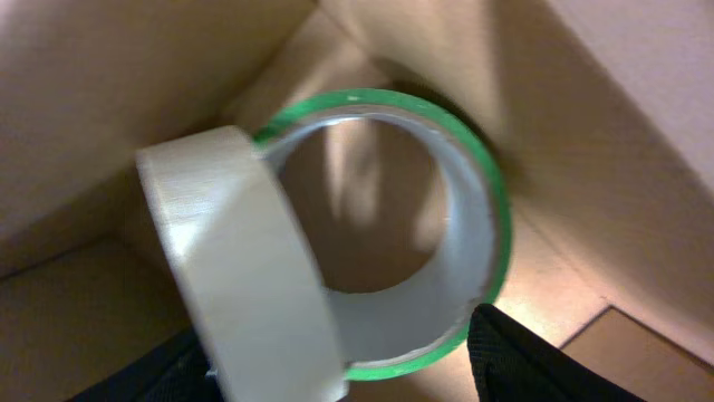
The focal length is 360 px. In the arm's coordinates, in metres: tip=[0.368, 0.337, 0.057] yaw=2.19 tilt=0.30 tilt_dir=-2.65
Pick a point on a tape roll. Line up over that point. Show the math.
Tape roll: pixel (403, 323)
Spot straight below the gripper: (348, 257)
Gap right in the image ≈ 0.021 m
Gap up in the image ≈ -0.017 m
Image right, in the arm's axes = (cos(yaw), sin(yaw)) = (cos(2.19), sin(2.19)) = (-0.580, 0.814)
Image up, in the arm's axes = (-sin(yaw), cos(yaw)) = (-0.814, -0.580)
Move = gap right × image right + gap up × image up = 0.021 × (-0.580, 0.814) + (-0.017) × (-0.814, -0.580) = (0.002, 0.027) m
Goal = tip + move = (0.368, 0.337) + (0.002, 0.027) = (0.370, 0.364) m
Length of the move = √(0.002² + 0.027²) = 0.027 m
Lined up already (within 0.02 m)? 0.027 ≥ 0.02, so no
